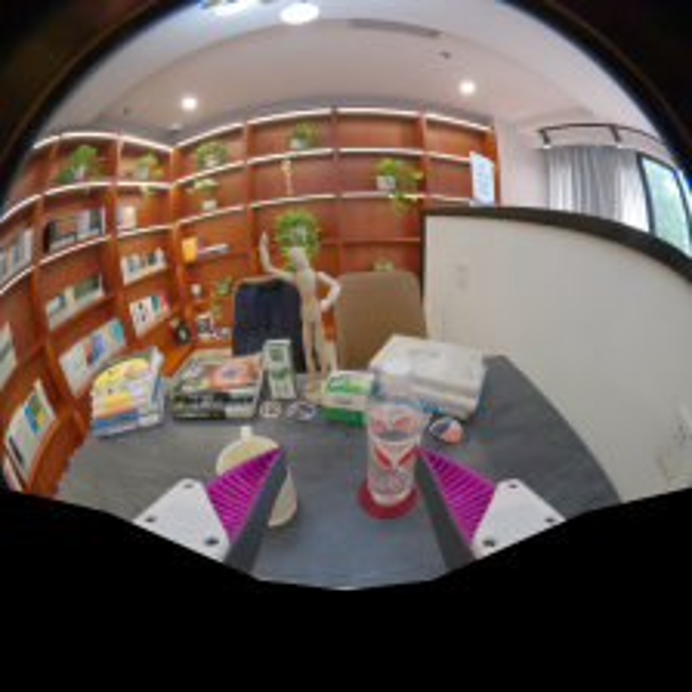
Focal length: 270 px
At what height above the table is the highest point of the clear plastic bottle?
228 millimeters

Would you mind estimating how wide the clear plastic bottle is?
57 millimeters

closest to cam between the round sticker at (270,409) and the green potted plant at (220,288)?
the round sticker

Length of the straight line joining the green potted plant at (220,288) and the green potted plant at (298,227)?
934 millimeters

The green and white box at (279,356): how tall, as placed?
131 millimeters

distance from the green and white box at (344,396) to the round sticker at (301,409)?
124 millimeters

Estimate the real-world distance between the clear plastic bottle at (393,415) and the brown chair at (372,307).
884 millimeters

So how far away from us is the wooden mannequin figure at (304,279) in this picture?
477 millimeters

